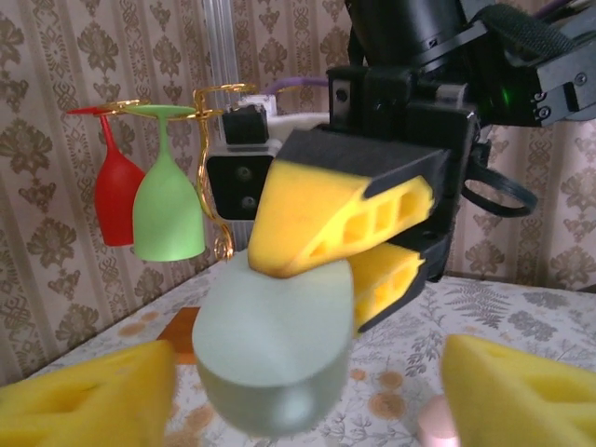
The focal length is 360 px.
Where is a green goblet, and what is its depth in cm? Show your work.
Position in the image: (166, 209)
Opposite edges: (160, 105), (170, 260)
Span in pixels = √((170 - 160)² + (260 - 105)²) = 155 px
Physical span ≈ 16.8 cm
Depth = focal length · physical span / span in pixels = 360 · 16.8 / 155 = 39.0 cm
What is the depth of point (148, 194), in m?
0.399
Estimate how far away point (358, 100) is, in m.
0.159
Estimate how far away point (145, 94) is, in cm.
64.0
